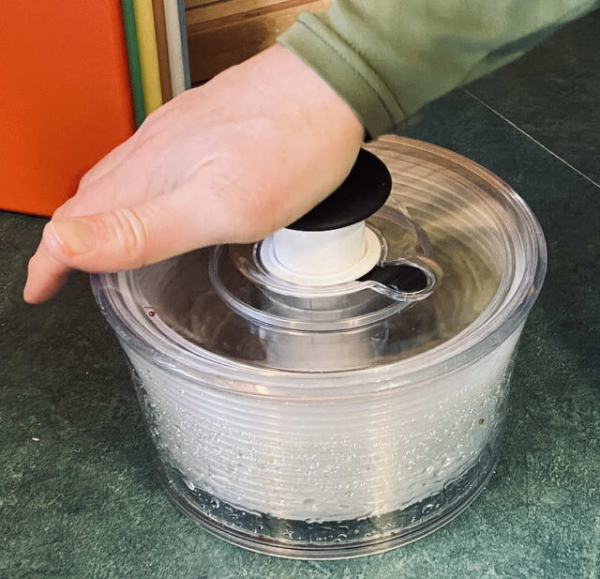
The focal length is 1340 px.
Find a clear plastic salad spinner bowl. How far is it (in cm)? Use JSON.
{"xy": [339, 358], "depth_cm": 77.6}
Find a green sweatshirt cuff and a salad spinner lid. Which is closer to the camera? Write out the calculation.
Green sweatshirt cuff: at (344, 73), depth ~ 68.0 cm
Salad spinner lid: at (339, 274), depth ~ 79.8 cm
Compare the depths: 68.0 < 79.8
Closer to the camera: green sweatshirt cuff
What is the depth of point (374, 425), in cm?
73.9
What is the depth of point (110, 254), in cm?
67.5
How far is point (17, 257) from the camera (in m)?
1.032
